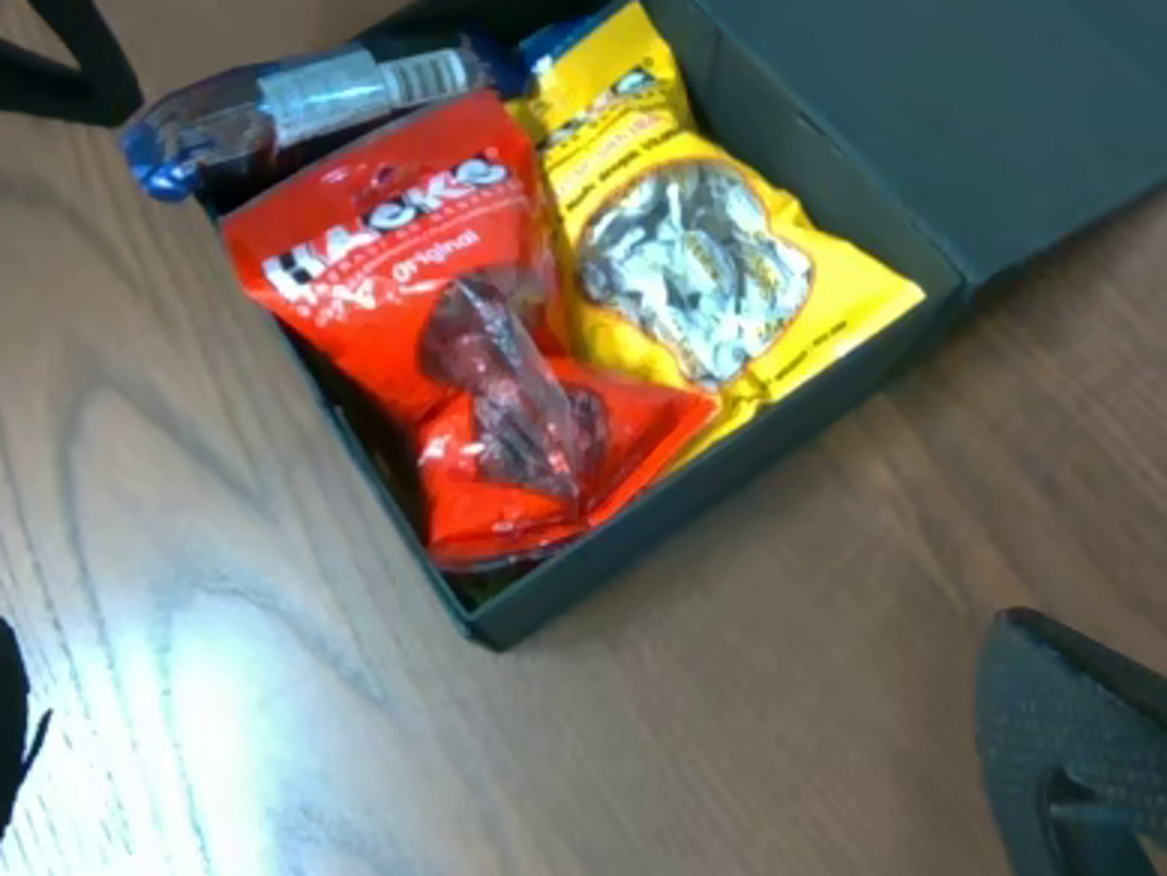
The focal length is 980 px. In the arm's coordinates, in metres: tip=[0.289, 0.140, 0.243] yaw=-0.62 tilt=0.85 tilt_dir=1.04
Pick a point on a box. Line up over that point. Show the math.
Box: at (979, 43)
Spot straight below the gripper: (565, 742)
Gap right in the picture ≈ 0.167 m
Gap up in the picture ≈ 0.248 m
Picture right, in the arm's axes = (cos(yaw), sin(yaw)) = (cos(-0.62), sin(-0.62)) = (0.814, -0.581)
Picture up, in the arm's axes = (-sin(yaw), cos(yaw)) = (0.581, 0.814)
Move = gap right × picture right + gap up × picture up = 0.167 × (0.814, -0.581) + 0.248 × (0.581, 0.814) = (0.280, 0.105) m
New position = tip + move = (0.289, 0.140) + (0.280, 0.105) = (0.569, 0.245) m
Distance to move = √(0.280² + 0.105²) = 0.299 m
Lined up already (within 0.02 m)? 0.299 ≥ 0.02, so no
